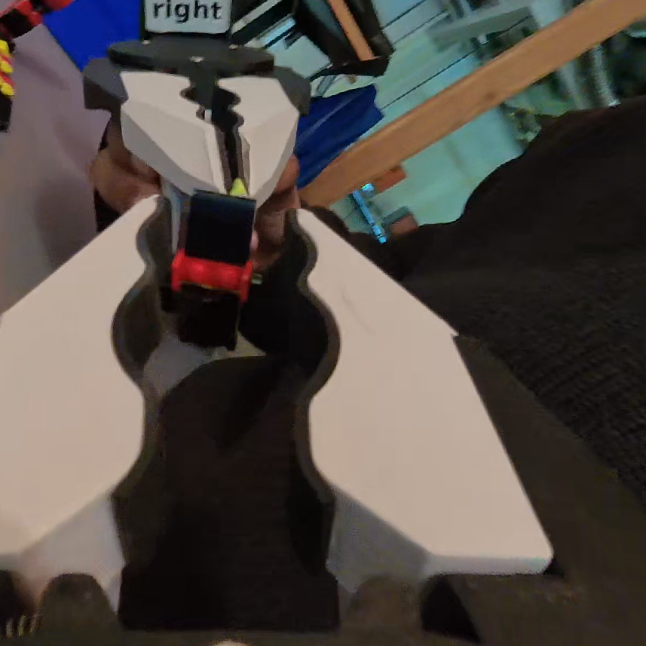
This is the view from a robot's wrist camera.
What depth would a depth sensor at the camera report for the surface at (319, 43)?
approx. 212.5 centimetres
Depth to the surface at (230, 169), please.
approx. 17.3 centimetres
i need the depth for the surface at (599, 200)
approx. 29.0 centimetres
